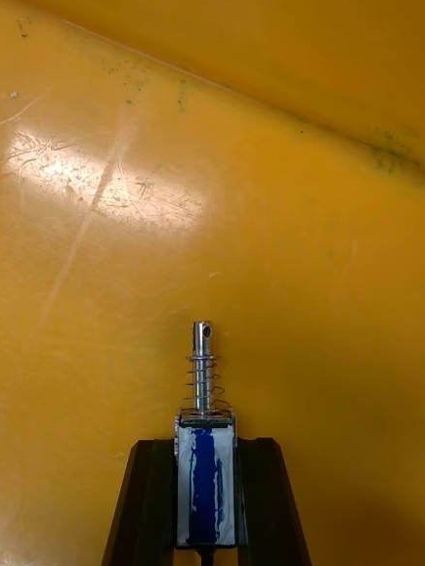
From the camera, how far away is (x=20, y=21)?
0.114 metres

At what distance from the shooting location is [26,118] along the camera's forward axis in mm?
112

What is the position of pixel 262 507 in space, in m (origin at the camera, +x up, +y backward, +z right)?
(-0.045, -0.079, 0.010)

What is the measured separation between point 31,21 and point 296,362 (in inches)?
5.15

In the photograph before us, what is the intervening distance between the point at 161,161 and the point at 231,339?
2.20 inches

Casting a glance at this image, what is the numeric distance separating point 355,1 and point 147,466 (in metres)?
0.111

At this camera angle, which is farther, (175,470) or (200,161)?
(200,161)

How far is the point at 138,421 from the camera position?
10.8cm

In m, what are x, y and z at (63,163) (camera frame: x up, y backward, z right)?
(0.035, -0.112, -0.044)

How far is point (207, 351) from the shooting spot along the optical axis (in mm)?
106

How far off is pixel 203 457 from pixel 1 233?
0.273 feet

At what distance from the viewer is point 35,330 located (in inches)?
4.26

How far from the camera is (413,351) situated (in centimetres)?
11.1

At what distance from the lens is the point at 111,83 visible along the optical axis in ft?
0.373

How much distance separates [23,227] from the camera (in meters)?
0.110

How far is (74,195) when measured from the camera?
11.1 centimetres

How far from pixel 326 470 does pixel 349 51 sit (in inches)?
4.29

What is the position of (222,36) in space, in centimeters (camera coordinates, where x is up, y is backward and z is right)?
(6.5, -9.9, 0.3)
